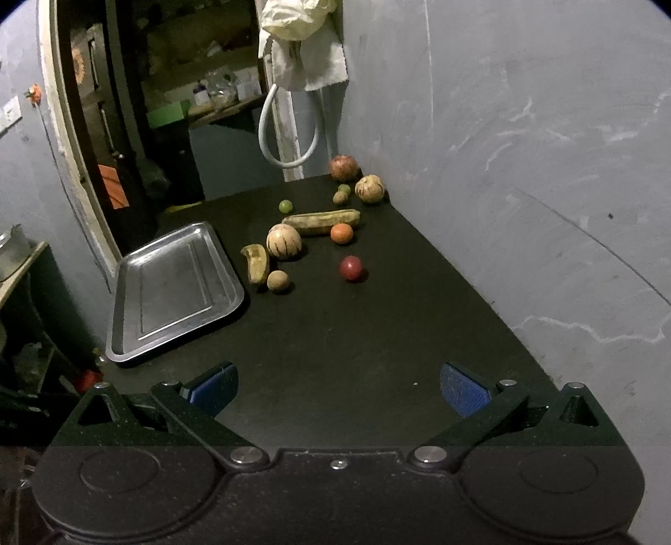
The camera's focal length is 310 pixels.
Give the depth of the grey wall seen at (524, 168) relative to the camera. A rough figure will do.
approximately 9in
